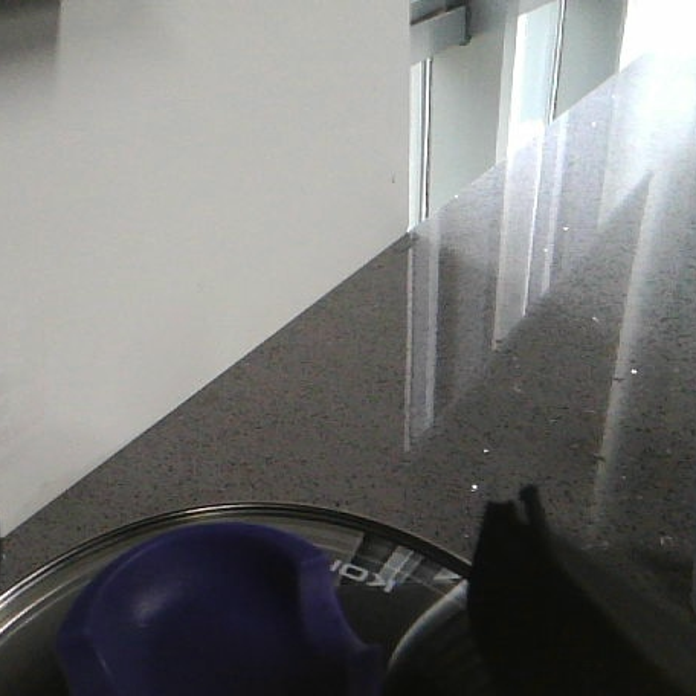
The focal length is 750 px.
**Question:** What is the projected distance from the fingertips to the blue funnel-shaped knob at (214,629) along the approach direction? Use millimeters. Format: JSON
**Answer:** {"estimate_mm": 20}

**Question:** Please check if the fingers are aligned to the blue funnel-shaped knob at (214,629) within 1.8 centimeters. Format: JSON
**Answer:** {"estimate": false}

